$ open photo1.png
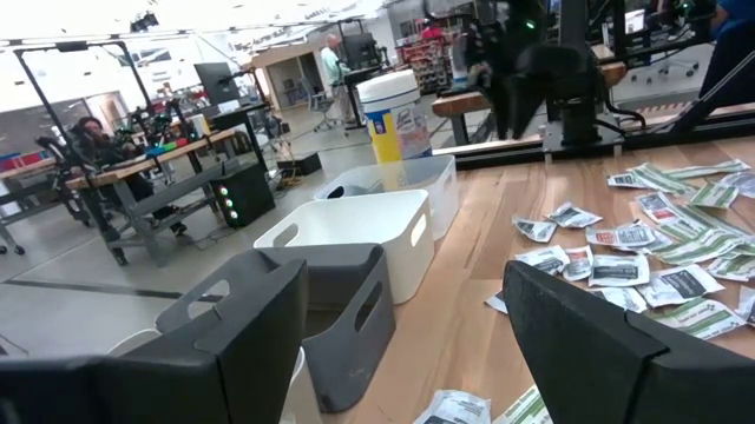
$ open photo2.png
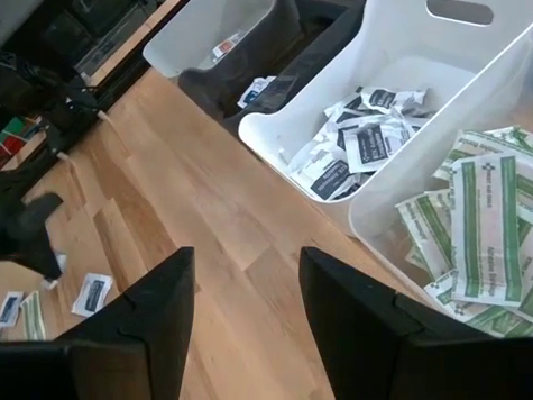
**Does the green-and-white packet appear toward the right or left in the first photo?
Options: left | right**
right

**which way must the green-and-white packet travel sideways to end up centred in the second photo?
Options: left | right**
left

